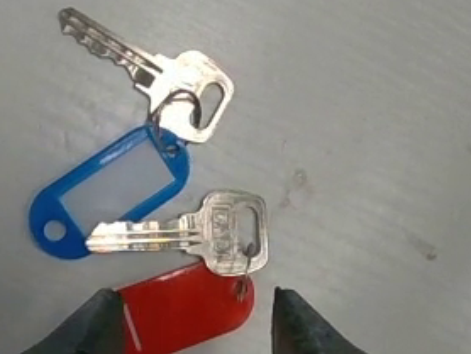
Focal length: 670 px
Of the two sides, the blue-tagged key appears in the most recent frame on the left.
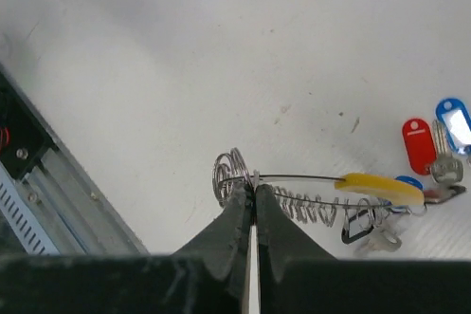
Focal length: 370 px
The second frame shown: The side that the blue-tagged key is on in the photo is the right.
